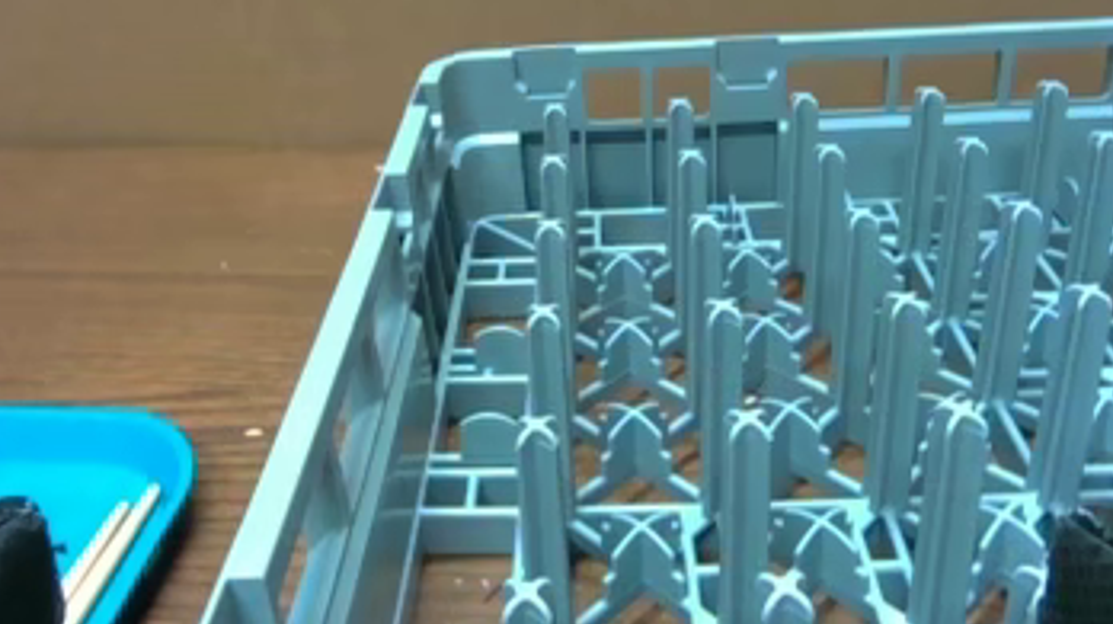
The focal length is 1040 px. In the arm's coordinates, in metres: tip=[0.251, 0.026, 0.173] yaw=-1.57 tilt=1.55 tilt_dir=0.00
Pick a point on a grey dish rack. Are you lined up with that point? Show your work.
Grey dish rack: pixel (1015, 209)
Going straight down, the gripper lands: below the image
Offset right in the image ≈ 0.152 m
Offset up in the image ≈ 0.244 m
Image right, in the arm's axes = (cos(yaw), sin(yaw)) = (cos(-1.57), sin(-1.57)) = (0.001, -1.000)
Image up, in the arm's axes = (-sin(yaw), cos(yaw)) = (1.000, 0.001)
Move = offset right · image right + offset up · image up = 0.152 · (0.001, -1.000) + 0.244 · (1.000, 0.001) = (0.244, -0.152) m
New position = tip + move = (0.251, 0.026) + (0.244, -0.152) = (0.495, -0.126) m
Distance to move = √(0.244² + (-0.152)²) = 0.287 m
Lined up (within 0.02 m)? 0.287 ≥ 0.02, so no
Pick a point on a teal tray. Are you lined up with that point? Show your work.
Teal tray: pixel (68, 456)
Going straight down, the gripper lands: below the image
Offset right in the image ≈ -0.197 m
Offset up in the image ≈ 0.238 m
Image right, in the arm's axes = (cos(yaw), sin(yaw)) = (cos(-1.57), sin(-1.57)) = (0.001, -1.000)
Image up, in the arm's axes = (-sin(yaw), cos(yaw)) = (1.000, 0.001)
Move = offset right · image right + offset up · image up = -0.197 · (0.001, -1.000) + 0.238 · (1.000, 0.001) = (0.238, 0.197) m
New position = tip + move = (0.251, 0.026) + (0.238, 0.197) = (0.489, 0.223) m
Distance to move = √(0.238² + 0.197²) = 0.309 m
Lined up (within 0.02 m)? 0.309 ≥ 0.02, so no
